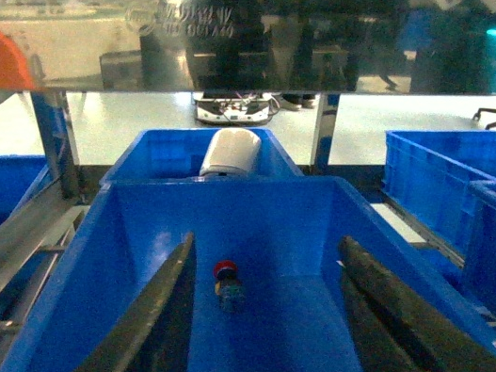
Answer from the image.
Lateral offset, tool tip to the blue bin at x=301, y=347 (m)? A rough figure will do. right by 0.08
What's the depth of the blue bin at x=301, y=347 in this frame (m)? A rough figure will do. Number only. 0.49
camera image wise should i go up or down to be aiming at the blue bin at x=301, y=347 down
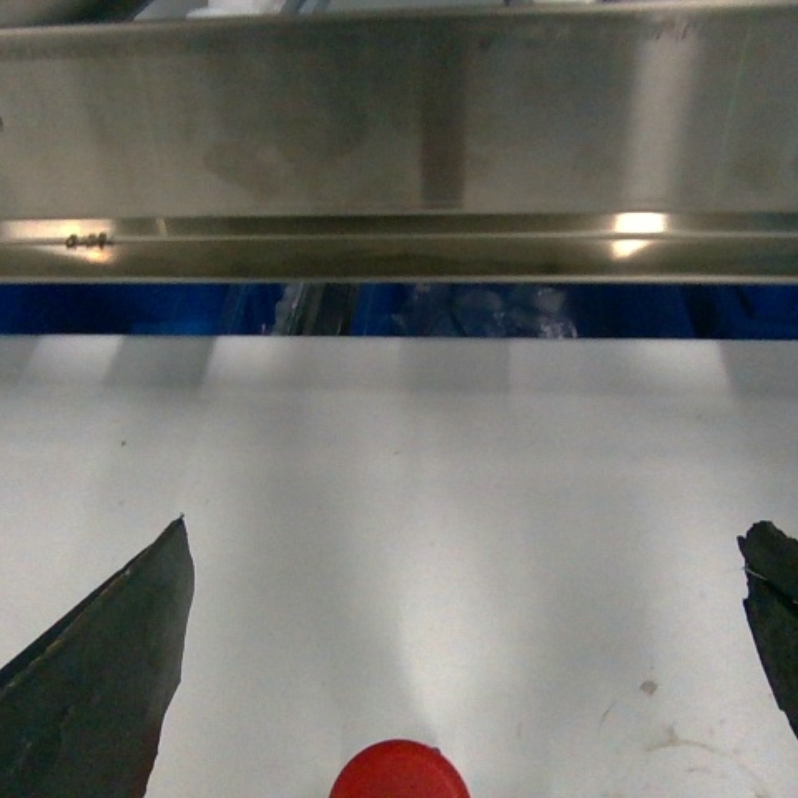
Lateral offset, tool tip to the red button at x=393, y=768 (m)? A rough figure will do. left by 0.01
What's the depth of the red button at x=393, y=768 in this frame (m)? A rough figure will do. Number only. 0.17
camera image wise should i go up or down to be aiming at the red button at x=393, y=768 down
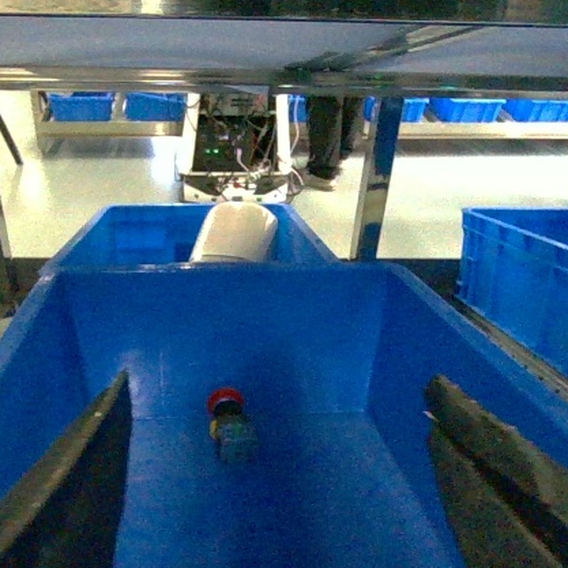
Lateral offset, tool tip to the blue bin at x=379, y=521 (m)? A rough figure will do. right by 0.12
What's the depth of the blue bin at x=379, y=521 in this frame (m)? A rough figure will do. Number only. 0.47
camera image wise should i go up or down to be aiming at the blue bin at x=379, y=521 down
